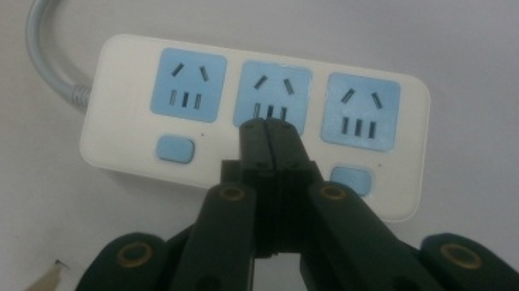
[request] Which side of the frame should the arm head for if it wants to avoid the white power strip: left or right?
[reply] Right.
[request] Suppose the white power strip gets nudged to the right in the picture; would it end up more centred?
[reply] Yes.
